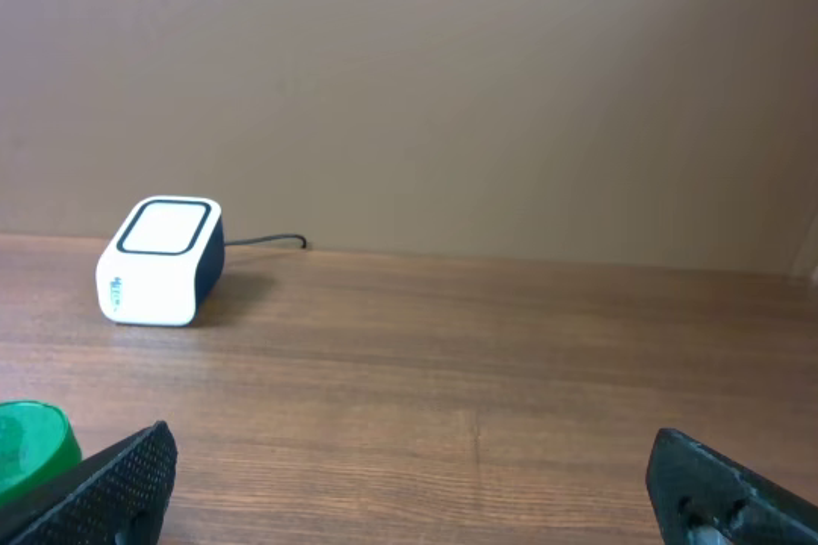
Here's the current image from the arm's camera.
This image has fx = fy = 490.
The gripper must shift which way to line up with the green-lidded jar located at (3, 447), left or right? left
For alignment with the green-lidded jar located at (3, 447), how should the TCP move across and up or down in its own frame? left: 18.0 cm; down: 8.9 cm
